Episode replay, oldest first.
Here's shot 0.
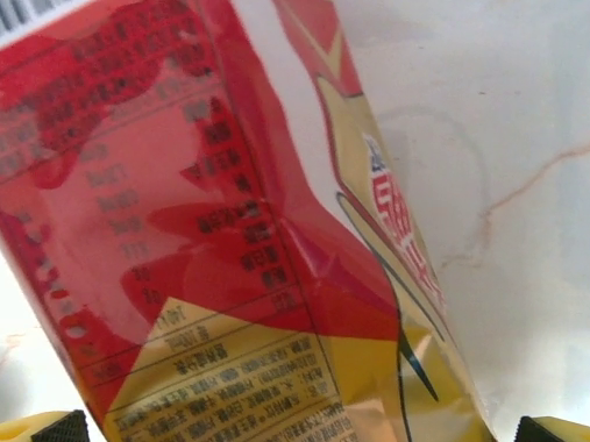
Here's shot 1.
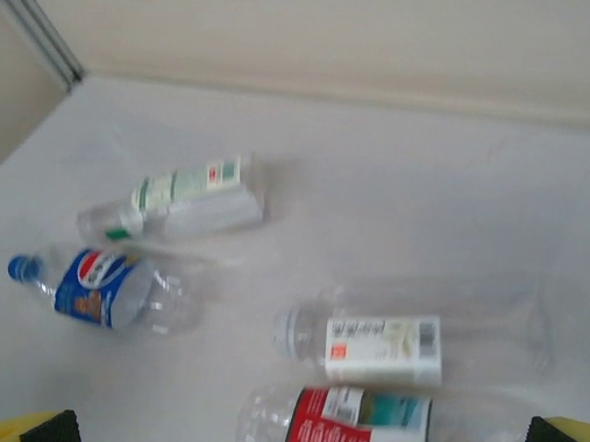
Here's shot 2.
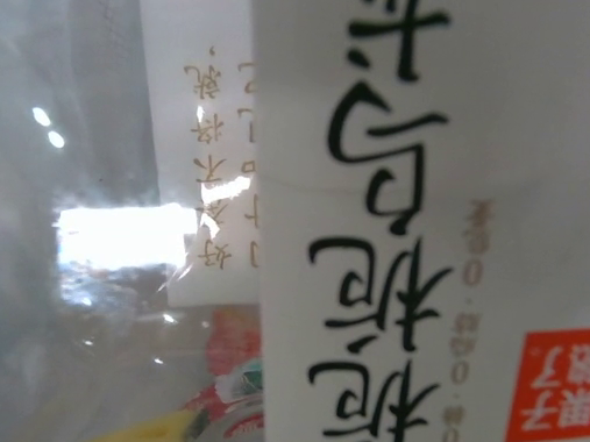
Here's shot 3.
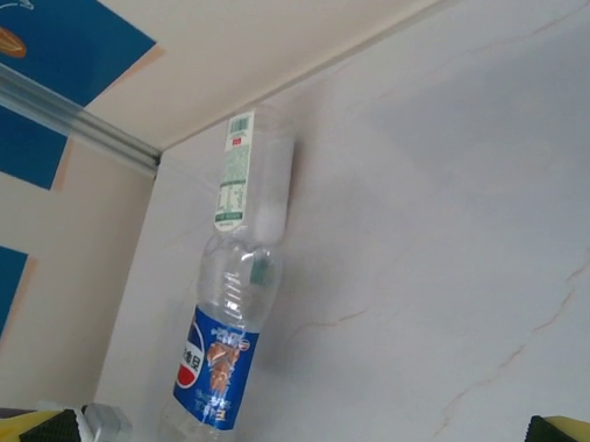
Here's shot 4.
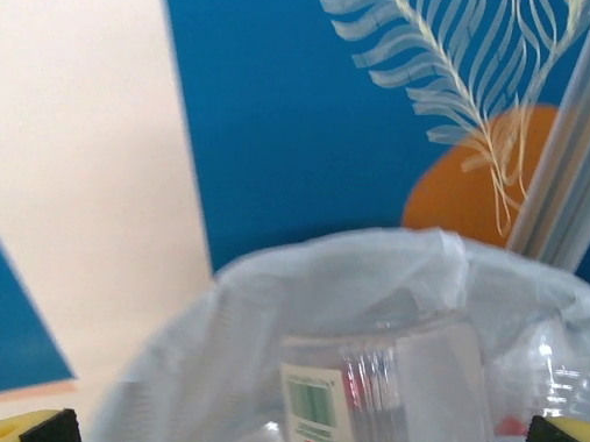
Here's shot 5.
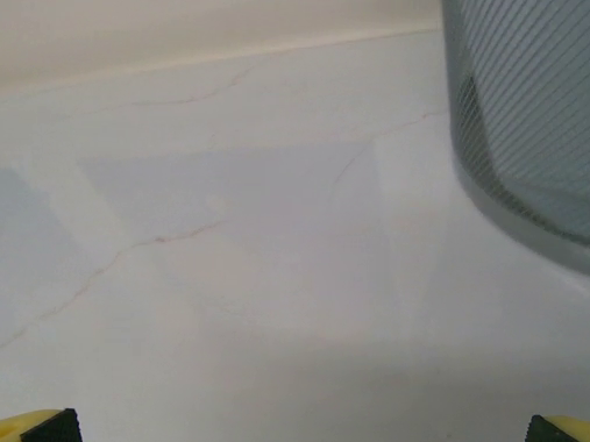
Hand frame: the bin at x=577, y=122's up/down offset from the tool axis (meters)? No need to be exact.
0.05 up
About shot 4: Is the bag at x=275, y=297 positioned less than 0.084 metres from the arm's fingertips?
no
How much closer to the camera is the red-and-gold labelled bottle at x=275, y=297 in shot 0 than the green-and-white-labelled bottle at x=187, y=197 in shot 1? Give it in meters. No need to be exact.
0.37
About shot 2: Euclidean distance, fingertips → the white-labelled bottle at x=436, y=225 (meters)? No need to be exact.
0.05
